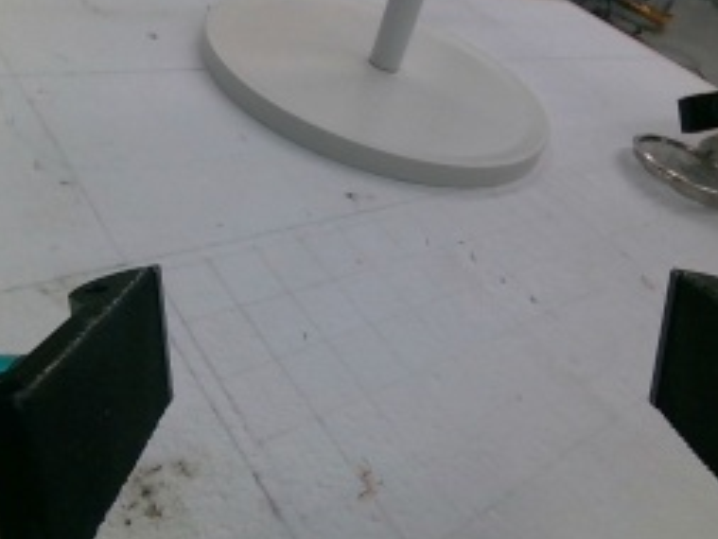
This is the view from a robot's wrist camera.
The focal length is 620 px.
Where along the depth axis is the point at (114,475), counting from the camera in millimeters? Answer: 81 millimetres
As seen in the photo, which lies farther from the camera: the point at (603,441) or the point at (486,279)? Answer: the point at (486,279)
How far do you reckon the point at (486,279) is from the point at (472,205) in millimeters? Answer: 55 millimetres
Which one is farther, camera-wise: the point at (472,205) or the point at (571,407)? Answer: the point at (472,205)
depth of the point at (126,46)
I need it in millimeters. Answer: 318 millimetres
What's the depth to the point at (319,185) in millimeters? Answer: 275 millimetres
